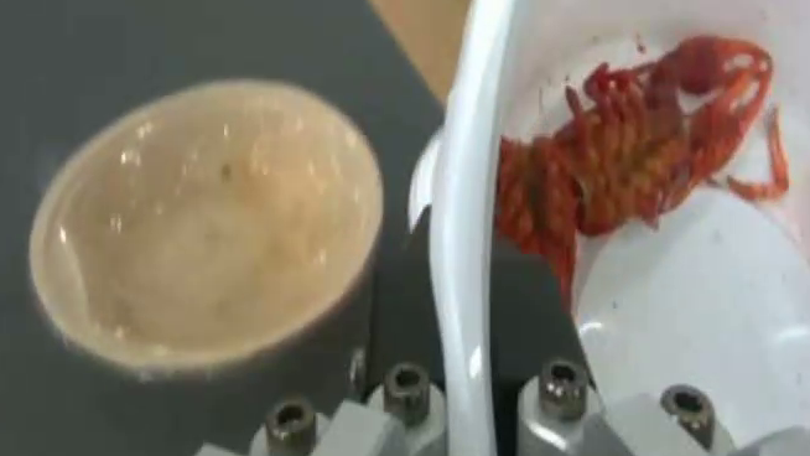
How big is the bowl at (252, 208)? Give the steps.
Actual size ≈ 21.1 cm
Edge pixels: (38, 300), (374, 156)
Apparent size = √((374 − 38)² + (300 − 156)²) = 366 px
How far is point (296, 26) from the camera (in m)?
0.550
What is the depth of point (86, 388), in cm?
36.7
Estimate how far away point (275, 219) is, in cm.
42.7
